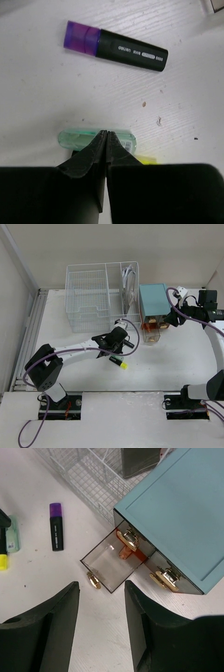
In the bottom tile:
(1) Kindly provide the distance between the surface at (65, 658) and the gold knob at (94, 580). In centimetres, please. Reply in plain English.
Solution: The surface at (65, 658) and the gold knob at (94, 580) sit about 24.1 centimetres from each other.
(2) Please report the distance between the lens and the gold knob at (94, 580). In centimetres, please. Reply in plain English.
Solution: Looking through the camera, the gold knob at (94, 580) is about 34.0 centimetres away.
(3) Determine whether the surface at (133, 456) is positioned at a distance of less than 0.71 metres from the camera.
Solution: Yep
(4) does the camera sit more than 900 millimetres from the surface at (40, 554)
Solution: Nope
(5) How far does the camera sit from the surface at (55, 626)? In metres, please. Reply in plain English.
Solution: Along the camera's viewing axis, the surface at (55, 626) is 0.082 metres out.
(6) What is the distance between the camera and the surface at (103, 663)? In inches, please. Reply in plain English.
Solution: From where the picture was taken, the surface at (103, 663) is about 13.9 inches away.
